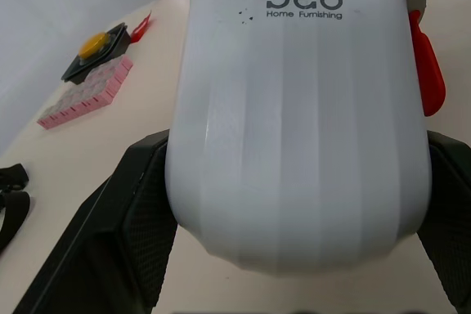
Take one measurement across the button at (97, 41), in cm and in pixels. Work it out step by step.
Real size ≈ 5.9 cm
Opposite edges: (79, 56), (108, 33)
Size in pixels = sqrt((108 - 79)^2 + (56 - 33)^2) = 37 px
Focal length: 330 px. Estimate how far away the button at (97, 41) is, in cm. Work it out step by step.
Depth = focal length * real size / size in pixels = 330 * 5.9 / 37 = 52.6 cm
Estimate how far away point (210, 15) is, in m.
0.083
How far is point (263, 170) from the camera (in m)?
0.065
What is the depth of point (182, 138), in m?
0.071
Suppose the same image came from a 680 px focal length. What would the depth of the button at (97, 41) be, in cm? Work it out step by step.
Depth = focal length * real size / size in pixels = 680 * 5.9 / 37 = 108.4 cm
